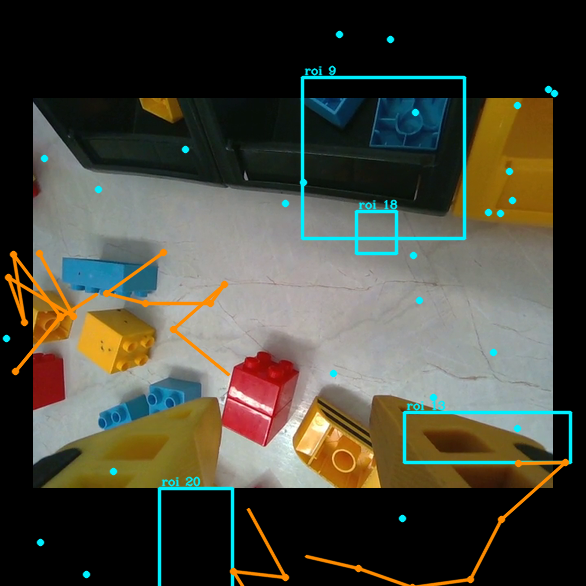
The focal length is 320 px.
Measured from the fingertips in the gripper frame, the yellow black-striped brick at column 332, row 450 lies 2 cm to the right, 9 cm down and 6 cm forward.
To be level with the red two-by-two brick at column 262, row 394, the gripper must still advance 7 cm.
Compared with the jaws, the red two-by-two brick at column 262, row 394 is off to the left.
